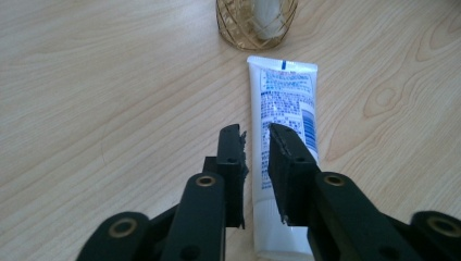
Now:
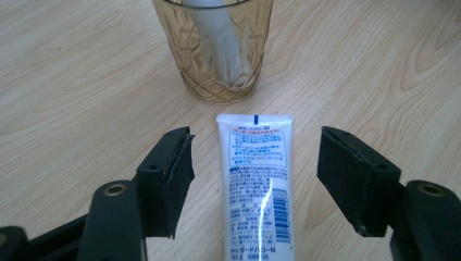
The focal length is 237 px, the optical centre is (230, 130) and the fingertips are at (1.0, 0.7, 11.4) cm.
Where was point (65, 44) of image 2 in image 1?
out of view
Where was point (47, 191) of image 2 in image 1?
[79, 103]
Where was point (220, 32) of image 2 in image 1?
out of view
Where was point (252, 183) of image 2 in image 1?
[283, 103]
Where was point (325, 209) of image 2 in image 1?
[344, 146]
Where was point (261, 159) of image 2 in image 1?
[290, 89]
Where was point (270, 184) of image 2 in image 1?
[300, 106]
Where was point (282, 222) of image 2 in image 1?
[310, 135]
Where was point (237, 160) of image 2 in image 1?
[268, 86]
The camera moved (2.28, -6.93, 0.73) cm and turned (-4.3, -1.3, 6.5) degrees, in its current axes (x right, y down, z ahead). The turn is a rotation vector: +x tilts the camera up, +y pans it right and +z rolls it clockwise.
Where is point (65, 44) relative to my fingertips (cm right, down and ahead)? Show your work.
In image 1: out of view, so can't triangulate
Depth ≈ 24.2 cm
Right of the camera ≈ -17.1 cm
Down from the camera ≈ -9.0 cm
From the fingertips = (right, down, depth) − fingertips = (-17.1, -9.0, 24.2) − (1.0, 0.7, 11.4) = (-18.1, -9.7, 12.8) cm
If I closed now, would that point be between the fingertips? no
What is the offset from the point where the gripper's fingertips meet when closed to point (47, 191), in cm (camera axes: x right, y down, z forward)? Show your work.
In image 1: (79, 103)
Lens distortion: small
With the camera's turn undone = (79, 103) rotated by (4.3, 1.3, -6.5) degrees = (82, 102)
Disparity in y = 102 − 191 = -89 px
Pixels from centre = 102 − 130 = -28 px
Depth = (focal length × move down − pixels from centre × move ahead) ÷ disparity = (237 × (-6.93) − (-28) × 0.73) ÷ (-89) = (-1642.41 − (-20.44)) ÷ (-89) = -1621.97 ÷ (-89) = 18.2 cm
Right of the camera ≈ -14.3 cm
Down from the camera ≈ 4.8 cm
From the fingertips = (right, down, depth) − fingertips = (-14.3, 4.8, 18.2) − (1.0, 0.7, 11.4) = (-15.3, 4.1, 6.8) cm
If I closed now, would that point be between the fingertips? no
